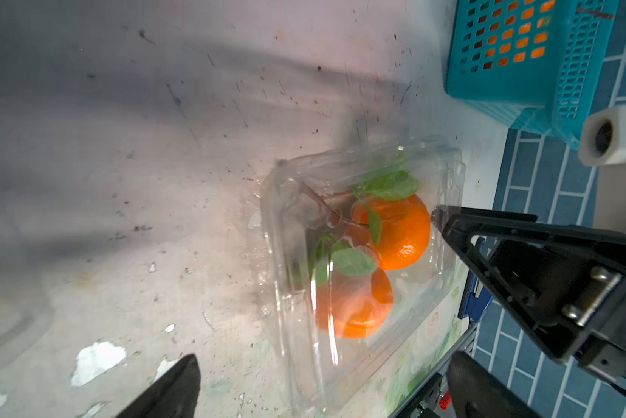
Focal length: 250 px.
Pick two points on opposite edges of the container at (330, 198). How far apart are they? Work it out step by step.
Physical span ≈ 26.5 cm
Edges: (350, 396), (364, 145)
Span in pixels = √((364 − 350)² + (396 − 145)²) = 251 px
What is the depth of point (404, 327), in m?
0.35
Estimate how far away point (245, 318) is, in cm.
17.8
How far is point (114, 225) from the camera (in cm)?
11.9
